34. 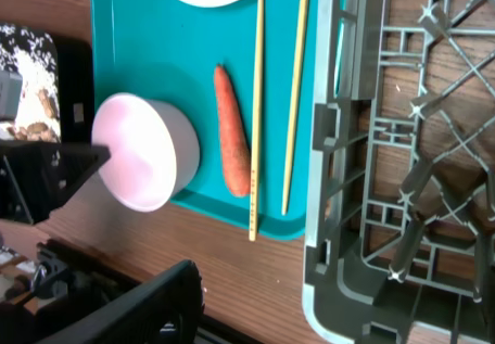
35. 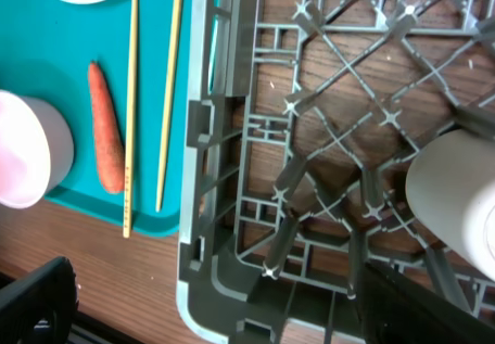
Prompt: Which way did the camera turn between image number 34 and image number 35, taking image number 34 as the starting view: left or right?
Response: right

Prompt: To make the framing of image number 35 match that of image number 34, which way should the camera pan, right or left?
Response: left

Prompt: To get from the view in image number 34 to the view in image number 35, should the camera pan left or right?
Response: right

